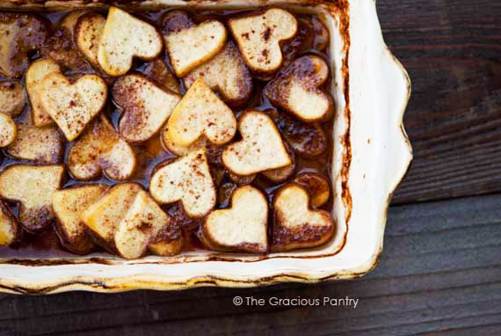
The distance of the heart shaped sweet potato at (201, 118) from pixel (486, 173) is about 244 mm.
From where the picture was taken, pixel (79, 64) is about 631 mm away.
The distance from the camera to the heart shaped sweet potato at (201, 118) is 612 mm.
Seen from the camera, pixel (463, 148) lies at a depth of 675 mm.
Pixel (79, 64) and pixel (193, 155) sit about 115 mm from each other.
Along the camera's viewing axis, pixel (193, 155) is 613 mm out.
